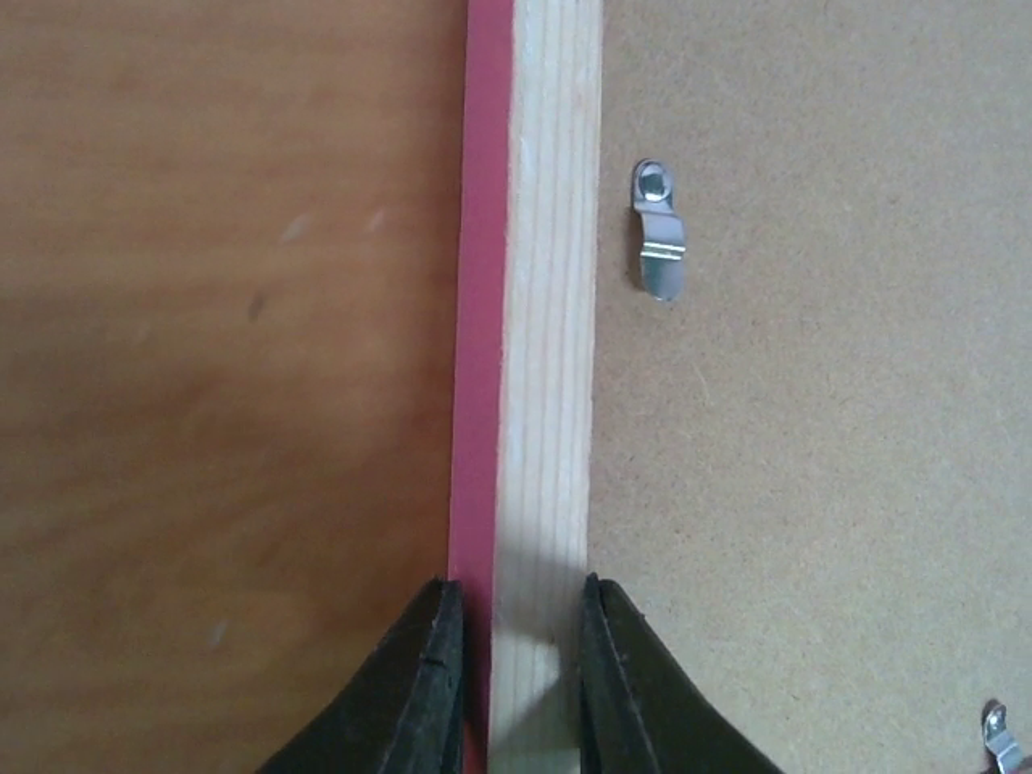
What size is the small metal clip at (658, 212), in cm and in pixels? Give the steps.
Physical span: about 2.7 cm
Endpoints: (652, 161), (669, 300)
Apparent span = sqrt((669 - 652)^2 + (300 - 161)^2) = 140 px
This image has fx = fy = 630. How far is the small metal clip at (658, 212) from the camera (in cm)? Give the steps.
Distance from the camera = focal length * physical span / apparent span = 630 * 2.7 / 140 = 12.2 cm
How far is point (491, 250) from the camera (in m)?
0.09
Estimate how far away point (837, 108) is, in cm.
13.8
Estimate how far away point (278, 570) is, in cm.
9.1
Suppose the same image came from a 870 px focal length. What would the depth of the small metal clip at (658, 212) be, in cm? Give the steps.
Distance from the camera = focal length * physical span / apparent span = 870 * 2.7 / 140 = 16.8 cm
